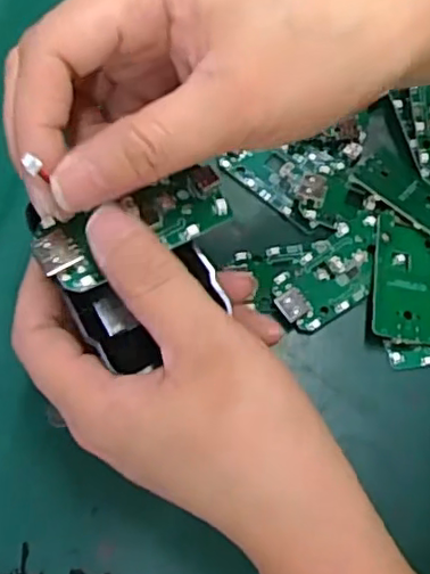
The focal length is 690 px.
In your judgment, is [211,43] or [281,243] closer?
[211,43]

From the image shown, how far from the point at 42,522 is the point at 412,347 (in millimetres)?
171

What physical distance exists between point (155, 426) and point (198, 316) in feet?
0.11

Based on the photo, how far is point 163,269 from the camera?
0.19 meters

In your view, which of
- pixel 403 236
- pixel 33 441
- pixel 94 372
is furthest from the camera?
pixel 403 236

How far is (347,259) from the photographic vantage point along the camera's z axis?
12.26 inches

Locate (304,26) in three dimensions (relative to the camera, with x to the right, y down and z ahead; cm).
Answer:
(2.4, -7.1, 19.1)

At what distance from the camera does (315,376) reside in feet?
0.98

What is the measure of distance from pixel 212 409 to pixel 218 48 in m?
0.10

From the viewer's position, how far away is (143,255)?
0.639 feet

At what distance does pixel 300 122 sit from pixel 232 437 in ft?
0.30

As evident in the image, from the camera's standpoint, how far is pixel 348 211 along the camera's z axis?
321 mm

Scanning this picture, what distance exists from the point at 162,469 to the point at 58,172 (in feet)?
0.29

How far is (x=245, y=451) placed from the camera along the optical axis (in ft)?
0.60

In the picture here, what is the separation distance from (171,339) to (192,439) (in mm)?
28

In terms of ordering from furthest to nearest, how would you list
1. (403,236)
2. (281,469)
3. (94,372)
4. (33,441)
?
(403,236), (33,441), (94,372), (281,469)

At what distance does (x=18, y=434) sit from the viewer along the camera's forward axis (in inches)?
11.24

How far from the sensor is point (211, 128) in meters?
0.19

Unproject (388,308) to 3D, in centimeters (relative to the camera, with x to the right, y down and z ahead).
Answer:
(7.5, 0.9, 30.1)

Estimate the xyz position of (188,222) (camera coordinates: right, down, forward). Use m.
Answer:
(-0.009, -0.021, 0.222)

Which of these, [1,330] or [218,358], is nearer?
[218,358]

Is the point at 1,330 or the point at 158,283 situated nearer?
the point at 158,283

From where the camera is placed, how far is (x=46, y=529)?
0.27m
